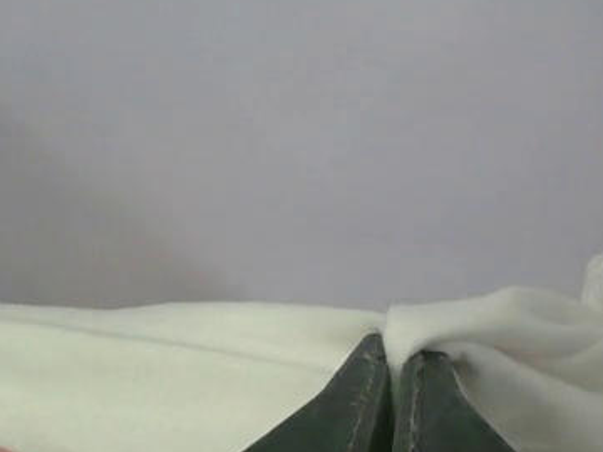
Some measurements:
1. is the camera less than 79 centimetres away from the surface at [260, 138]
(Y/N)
Y
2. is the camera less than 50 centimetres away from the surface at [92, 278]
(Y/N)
N
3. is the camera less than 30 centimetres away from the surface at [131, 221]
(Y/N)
N
